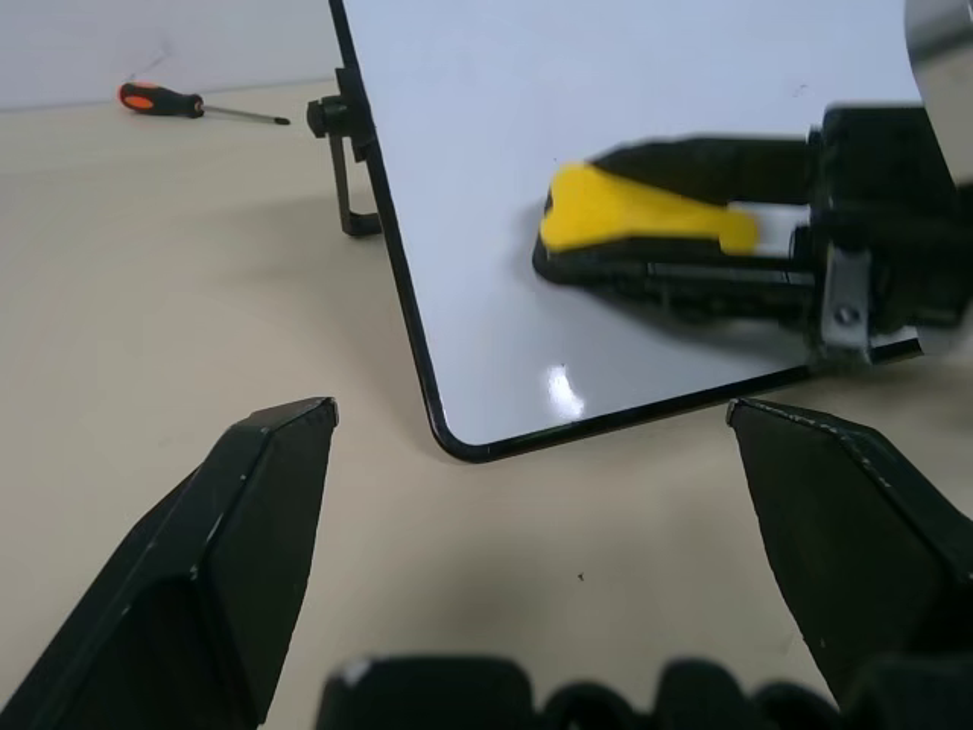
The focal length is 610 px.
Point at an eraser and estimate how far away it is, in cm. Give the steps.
Pixel: (622, 212)
Endpoints: (548, 207), (742, 210)
Size in the image = √((742 - 548)² + (210 - 207)²) = 194 px
Physical size ≈ 6.1 cm
Depth = focal length · physical size / size in the image = 610 · 6.1 / 194 = 19.2 cm
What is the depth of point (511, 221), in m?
0.20
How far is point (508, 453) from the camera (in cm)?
18.0
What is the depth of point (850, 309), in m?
0.15
